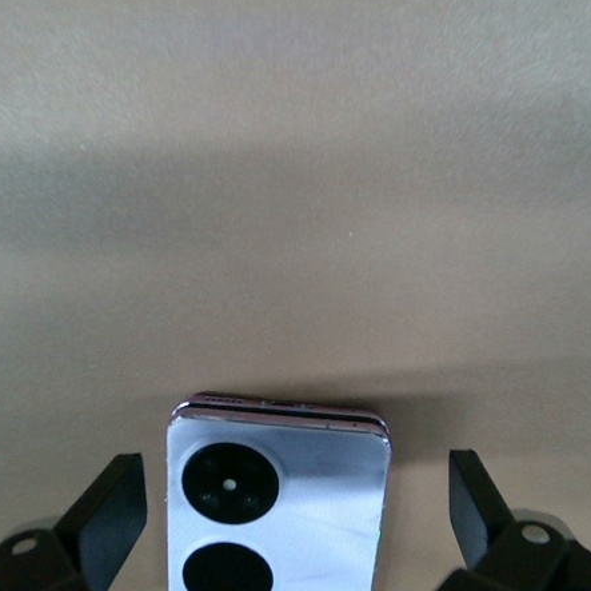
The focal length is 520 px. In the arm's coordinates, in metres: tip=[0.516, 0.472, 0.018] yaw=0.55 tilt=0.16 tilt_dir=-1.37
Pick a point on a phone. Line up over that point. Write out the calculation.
Phone: at (279, 483)
Going straight down, the gripper lands at: (297, 460)
Offset right in the picture ≈ -0.007 m
Offset up in the picture ≈ -0.009 m
Picture right, in the arm's axes = (cos(yaw), sin(yaw)) = (cos(0.55), sin(0.55)) = (0.853, 0.523)
Picture up, in the arm's axes = (-sin(yaw), cos(yaw)) = (-0.523, 0.853)
Move = offset right · picture right + offset up · picture up = -0.007 · (0.853, 0.523) + (-0.009) · (-0.523, 0.853) = (-0.001, -0.011) m
New position = tip + move = (0.516, 0.472) + (-0.001, -0.011) = (0.515, 0.461) m
Distance to move = √((-0.001)² + (-0.011)²) = 0.011 m
Lined up before moving (within 0.02 m)? 0.011 < 0.02, so yes
